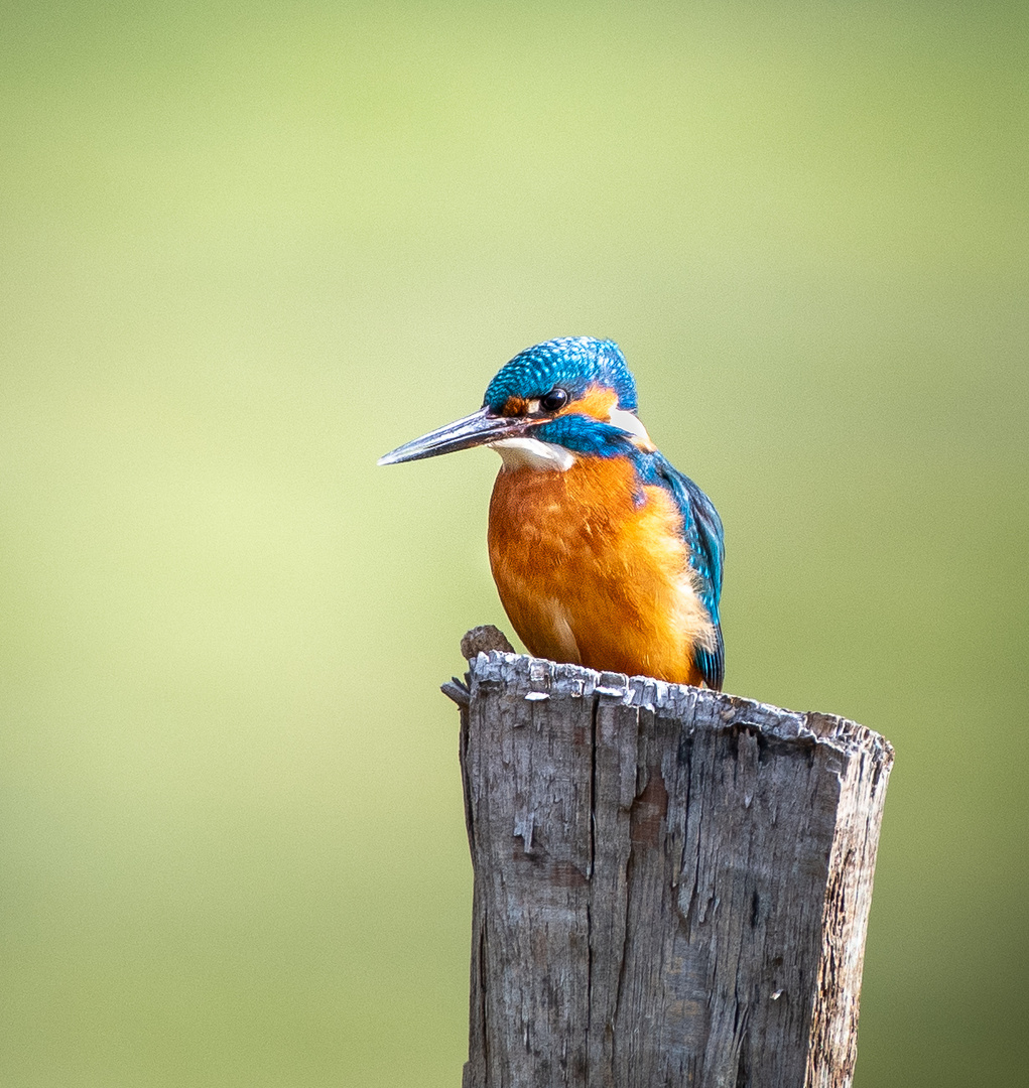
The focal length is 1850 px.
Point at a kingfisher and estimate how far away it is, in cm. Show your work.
Pixel: (592, 519)
Opposite edges: (510, 363), (679, 682)
Size in the image = sqrt((679 - 510)^2 + (682 - 363)^2) = 361 px
Actual size: about 10.5 cm
Distance = focal length * actual size / size in the image = 1850 * 10.5 / 361 = 53.8 cm
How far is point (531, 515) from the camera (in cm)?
53.3
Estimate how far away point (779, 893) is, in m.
0.421
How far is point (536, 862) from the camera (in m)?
0.438
